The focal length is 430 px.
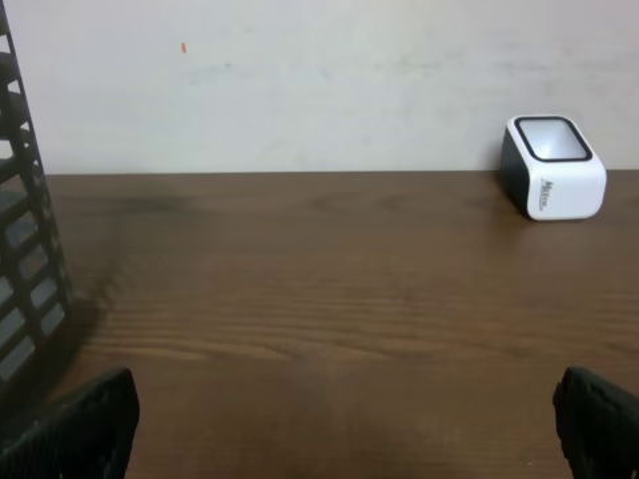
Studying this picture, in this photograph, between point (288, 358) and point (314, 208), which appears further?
point (314, 208)

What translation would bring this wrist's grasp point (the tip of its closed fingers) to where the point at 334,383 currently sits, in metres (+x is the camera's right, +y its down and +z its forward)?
(0.007, 0.065, 0.201)

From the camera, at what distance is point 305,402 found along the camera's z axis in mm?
284

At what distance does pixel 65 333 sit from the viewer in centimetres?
34.2

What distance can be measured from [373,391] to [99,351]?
0.203m

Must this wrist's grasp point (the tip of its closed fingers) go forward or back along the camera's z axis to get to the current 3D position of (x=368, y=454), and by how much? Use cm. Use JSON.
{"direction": "forward", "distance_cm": 15.7}

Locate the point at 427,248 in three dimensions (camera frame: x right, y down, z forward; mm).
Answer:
(111, 9, 437)

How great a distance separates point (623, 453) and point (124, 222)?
501 mm

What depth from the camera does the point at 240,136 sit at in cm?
57.2

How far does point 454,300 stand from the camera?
36.9 centimetres

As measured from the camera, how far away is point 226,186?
1.860 feet

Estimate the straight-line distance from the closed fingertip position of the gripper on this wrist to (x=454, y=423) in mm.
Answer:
208

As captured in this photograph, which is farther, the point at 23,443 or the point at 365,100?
the point at 365,100

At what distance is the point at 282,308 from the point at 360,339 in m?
0.073

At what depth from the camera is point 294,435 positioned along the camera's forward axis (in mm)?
263

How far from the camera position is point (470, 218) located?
0.487m

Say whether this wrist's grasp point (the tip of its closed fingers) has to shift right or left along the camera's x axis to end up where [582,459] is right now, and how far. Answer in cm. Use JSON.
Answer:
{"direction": "right", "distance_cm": 4.9}

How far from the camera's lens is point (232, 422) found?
27.2cm

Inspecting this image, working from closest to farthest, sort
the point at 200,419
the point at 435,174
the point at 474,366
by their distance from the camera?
the point at 200,419, the point at 474,366, the point at 435,174

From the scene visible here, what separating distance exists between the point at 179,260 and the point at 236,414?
195 millimetres

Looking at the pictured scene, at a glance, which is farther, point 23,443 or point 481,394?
point 481,394

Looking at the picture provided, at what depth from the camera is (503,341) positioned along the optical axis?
327 millimetres

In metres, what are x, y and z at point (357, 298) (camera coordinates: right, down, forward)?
(0.033, 0.051, 0.373)

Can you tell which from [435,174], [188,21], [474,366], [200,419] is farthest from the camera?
[435,174]

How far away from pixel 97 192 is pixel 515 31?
54.8 cm

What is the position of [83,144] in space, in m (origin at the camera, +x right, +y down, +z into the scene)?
(-0.314, -0.127, 0.589)

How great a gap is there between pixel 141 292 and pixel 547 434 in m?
0.331
